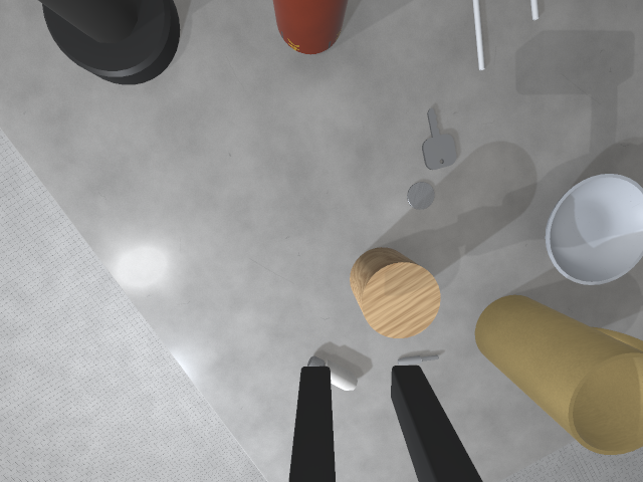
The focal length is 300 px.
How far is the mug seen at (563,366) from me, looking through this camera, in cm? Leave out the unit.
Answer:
20
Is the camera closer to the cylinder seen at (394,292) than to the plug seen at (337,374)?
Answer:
yes
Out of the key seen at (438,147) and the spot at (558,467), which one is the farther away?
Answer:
spot at (558,467)
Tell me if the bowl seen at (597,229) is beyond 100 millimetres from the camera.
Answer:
yes
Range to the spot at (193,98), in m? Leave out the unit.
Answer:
0.25
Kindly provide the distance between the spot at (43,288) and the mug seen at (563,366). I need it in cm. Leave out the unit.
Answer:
119
